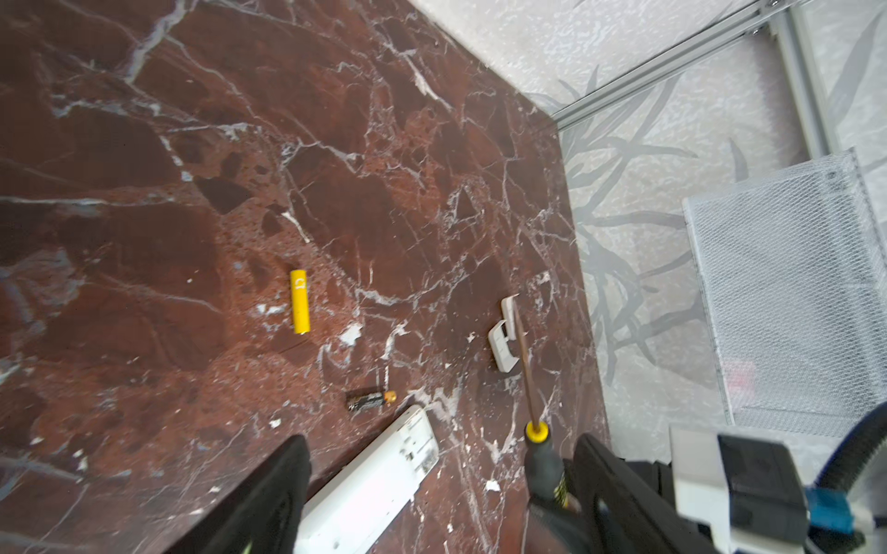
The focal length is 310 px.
Question: Depth estimate for the yellow battery at pixel (297, 275), please.
Answer: ~227 millimetres

Question: To get my fingers lined up with the yellow battery at pixel (297, 275), which way and how far do I move sideways?
Answer: left 103 millimetres

